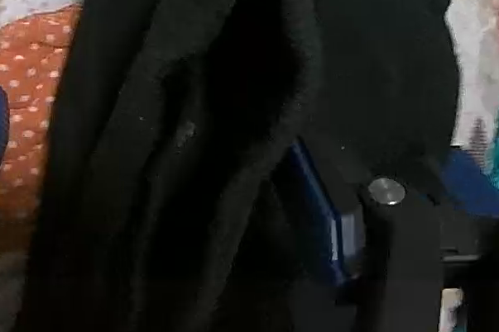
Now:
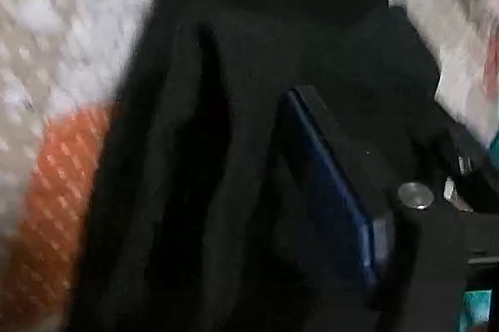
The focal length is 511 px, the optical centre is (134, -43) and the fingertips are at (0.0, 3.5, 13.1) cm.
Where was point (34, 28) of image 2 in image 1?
out of view
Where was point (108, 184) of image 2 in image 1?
[71, 104]
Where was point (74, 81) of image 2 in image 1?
out of view
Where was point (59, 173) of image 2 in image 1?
[12, 84]
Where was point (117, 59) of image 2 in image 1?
out of view
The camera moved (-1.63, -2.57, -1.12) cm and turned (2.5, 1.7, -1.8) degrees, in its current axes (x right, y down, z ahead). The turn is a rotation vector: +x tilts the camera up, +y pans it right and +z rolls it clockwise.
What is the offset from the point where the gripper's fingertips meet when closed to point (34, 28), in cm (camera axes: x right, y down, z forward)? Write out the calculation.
In image 1: out of view, so can't triangulate
Estimated depth ≈ 15.7 cm
Right of the camera = (x − centre x) × depth / focal length = (34 − 134) × 15.7 / 511 = -3.1 cm
Down from the camera = (y − centre y) × depth / focal length = (28 − (-43)) × 15.7 / 511 = 2.2 cm
From the fingertips = (right, down, depth) − fingertips = (-3.1, 2.2, 15.7) − (0.0, 3.5, 13.1) = (-3.1, -1.3, 2.6) cm
Would the fingertips close on that exact spot? no
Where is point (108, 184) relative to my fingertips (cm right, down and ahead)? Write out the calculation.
In image 1: (71, 104)
Lens distortion: too large to triangulate
Estimated depth ≈ 14.4 cm
Right of the camera ≈ -0.8 cm
Down from the camera ≈ 6.9 cm
From the fingertips = (right, down, depth) − fingertips = (-0.8, 6.9, 14.4) − (0.0, 3.5, 13.1) = (-0.8, 3.4, 1.3) cm
Would the fingertips close on that exact spot? no
